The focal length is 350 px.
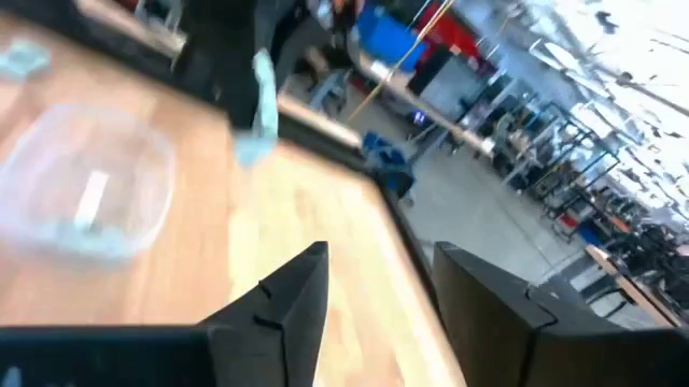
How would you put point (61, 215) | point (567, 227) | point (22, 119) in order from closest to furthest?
point (61, 215), point (22, 119), point (567, 227)

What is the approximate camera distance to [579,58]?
4.554 metres

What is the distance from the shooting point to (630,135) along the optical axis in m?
4.551

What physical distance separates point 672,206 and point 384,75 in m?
4.507

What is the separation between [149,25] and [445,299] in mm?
637

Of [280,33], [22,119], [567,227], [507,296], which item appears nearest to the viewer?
[507,296]

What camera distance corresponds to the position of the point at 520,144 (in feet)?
16.843

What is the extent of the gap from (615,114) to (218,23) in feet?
19.049

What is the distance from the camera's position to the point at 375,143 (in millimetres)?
2996

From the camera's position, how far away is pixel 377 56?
89.37 inches

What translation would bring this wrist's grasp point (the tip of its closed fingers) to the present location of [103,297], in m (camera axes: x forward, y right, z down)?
(0.131, -0.179, 0.052)

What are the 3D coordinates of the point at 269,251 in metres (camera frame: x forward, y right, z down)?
(0.373, -0.082, 0.059)

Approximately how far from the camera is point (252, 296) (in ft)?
0.226

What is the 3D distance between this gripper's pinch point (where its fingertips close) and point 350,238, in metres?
0.382

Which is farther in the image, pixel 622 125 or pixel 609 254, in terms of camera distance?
pixel 622 125

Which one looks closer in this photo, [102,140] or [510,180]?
[102,140]

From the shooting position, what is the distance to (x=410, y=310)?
0.457 meters

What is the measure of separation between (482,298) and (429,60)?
8.322 ft

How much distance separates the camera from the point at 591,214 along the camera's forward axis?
16.215ft

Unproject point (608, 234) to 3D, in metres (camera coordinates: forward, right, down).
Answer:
(4.815, 3.665, 0.546)

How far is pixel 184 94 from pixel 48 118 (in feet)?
0.623

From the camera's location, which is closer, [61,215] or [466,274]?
[466,274]

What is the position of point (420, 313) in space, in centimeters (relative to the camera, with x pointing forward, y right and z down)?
(46.3, 9.9, 15.7)

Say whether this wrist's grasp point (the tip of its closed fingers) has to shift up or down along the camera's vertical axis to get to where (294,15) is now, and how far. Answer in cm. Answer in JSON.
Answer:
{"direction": "up", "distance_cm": 12.2}

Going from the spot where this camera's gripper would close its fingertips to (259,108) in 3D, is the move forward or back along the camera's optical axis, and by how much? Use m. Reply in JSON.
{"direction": "forward", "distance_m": 0.065}

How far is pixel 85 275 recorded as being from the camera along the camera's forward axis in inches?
9.52

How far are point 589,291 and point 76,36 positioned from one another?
3093 mm
